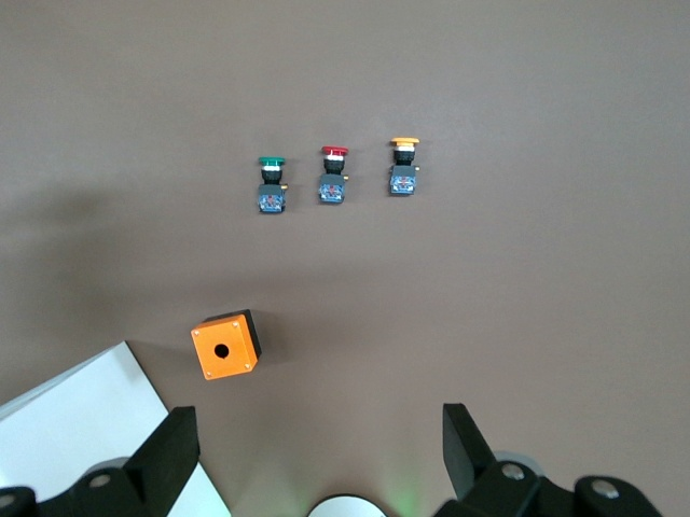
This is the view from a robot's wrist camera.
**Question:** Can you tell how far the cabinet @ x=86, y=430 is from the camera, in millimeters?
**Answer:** Its depth is about 509 mm.

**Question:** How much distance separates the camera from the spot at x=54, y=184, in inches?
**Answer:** 24.6 in.

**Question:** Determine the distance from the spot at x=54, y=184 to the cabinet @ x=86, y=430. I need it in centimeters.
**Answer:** My estimate is 36.6 cm.

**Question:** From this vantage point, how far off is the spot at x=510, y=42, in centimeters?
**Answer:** 57.0 cm, roughly.

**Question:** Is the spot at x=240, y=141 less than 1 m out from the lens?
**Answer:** yes

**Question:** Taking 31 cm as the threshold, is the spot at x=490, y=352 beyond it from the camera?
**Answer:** yes

